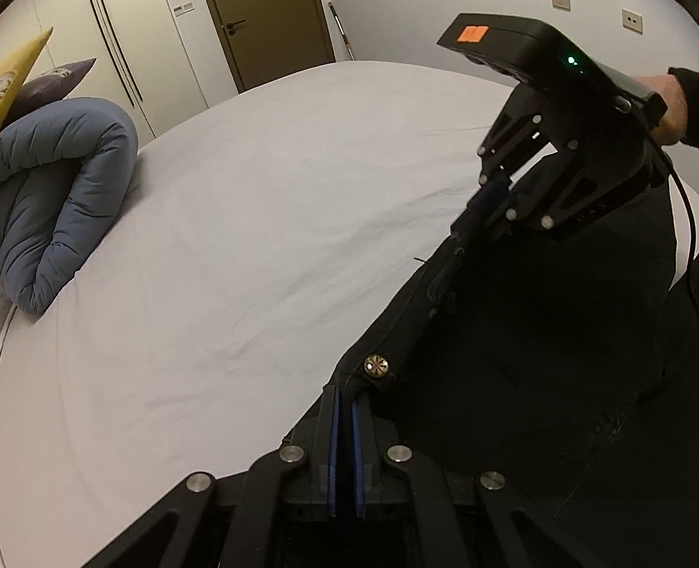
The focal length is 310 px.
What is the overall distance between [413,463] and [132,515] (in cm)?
27.9

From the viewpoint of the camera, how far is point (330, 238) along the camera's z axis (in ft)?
1.043

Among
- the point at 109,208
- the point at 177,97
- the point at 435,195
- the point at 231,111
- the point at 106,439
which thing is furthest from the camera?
the point at 177,97

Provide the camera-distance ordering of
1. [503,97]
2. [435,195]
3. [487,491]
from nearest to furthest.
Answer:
[487,491], [435,195], [503,97]

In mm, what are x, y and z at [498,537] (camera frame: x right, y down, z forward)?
(29, 47, 38)

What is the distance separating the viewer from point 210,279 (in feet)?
1.027

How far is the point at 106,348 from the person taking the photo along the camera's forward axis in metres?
0.280

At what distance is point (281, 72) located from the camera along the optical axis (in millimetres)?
1944

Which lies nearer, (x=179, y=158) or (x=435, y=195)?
(x=435, y=195)

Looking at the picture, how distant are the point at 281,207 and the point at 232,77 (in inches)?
83.96

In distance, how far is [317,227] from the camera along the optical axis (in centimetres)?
33.2

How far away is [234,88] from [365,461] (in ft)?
8.067

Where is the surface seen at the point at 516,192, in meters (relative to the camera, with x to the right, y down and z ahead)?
(0.099, -0.057, 0.159)

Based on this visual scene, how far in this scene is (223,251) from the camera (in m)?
0.338

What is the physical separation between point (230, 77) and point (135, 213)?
1926mm

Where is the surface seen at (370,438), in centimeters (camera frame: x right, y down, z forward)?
(0.6, 4.3, 7.7)

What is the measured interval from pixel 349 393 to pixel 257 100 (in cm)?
92.8

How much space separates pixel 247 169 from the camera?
458 mm

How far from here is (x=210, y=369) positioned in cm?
24.4

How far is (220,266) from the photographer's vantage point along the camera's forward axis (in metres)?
0.322

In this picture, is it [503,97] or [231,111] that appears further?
[231,111]

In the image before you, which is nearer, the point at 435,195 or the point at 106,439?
the point at 106,439

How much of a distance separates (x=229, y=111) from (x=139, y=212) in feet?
1.568
